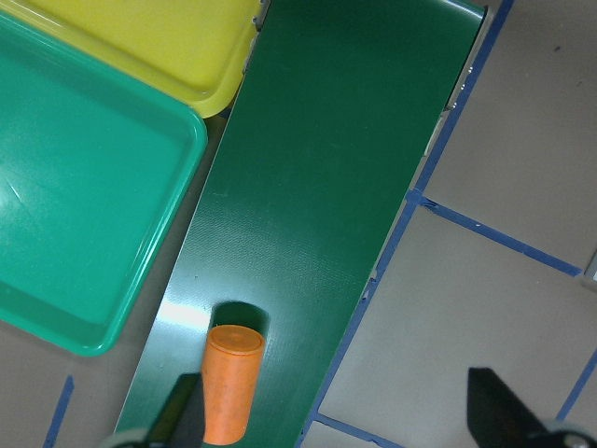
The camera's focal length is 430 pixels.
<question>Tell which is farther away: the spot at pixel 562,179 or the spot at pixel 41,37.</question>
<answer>spot at pixel 562,179</answer>
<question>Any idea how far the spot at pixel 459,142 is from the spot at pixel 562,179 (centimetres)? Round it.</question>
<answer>11</answer>
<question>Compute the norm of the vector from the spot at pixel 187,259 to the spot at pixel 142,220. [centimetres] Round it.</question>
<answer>9</answer>
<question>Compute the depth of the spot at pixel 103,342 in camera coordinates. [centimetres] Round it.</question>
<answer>40</answer>
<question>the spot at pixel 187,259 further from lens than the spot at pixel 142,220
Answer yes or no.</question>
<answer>no</answer>
